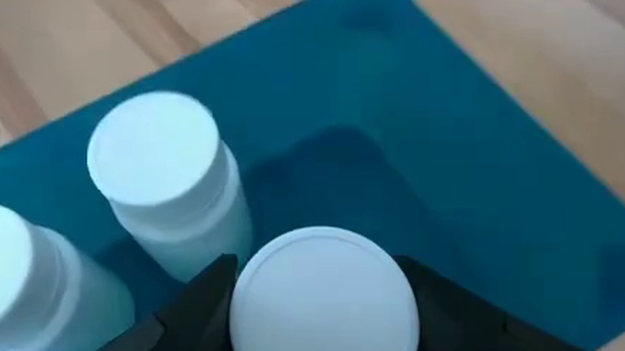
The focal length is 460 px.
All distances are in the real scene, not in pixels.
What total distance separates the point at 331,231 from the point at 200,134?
5.1cm

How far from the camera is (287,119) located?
194 mm

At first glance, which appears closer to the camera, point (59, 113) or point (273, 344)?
point (273, 344)

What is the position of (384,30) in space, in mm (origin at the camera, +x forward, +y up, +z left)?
(167, 51, -25)

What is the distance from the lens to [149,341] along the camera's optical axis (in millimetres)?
62

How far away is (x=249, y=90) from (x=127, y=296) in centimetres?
8.9

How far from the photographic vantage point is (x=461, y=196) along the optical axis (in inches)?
7.17

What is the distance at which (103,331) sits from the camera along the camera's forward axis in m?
0.14

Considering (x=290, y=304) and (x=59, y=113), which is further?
(x=59, y=113)

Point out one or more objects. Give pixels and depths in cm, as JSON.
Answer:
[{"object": "white cap", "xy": [321, 320], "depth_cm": 8.2}]

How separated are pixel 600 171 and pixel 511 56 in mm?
67

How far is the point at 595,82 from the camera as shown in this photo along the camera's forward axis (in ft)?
0.74

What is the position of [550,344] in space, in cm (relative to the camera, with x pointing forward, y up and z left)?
(6.7, -2.4, -3.3)

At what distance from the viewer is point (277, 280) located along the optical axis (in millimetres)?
85

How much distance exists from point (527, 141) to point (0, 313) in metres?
0.15

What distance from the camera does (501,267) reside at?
175mm

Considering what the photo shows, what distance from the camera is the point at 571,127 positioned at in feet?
0.70

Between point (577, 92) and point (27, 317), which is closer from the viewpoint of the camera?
point (27, 317)
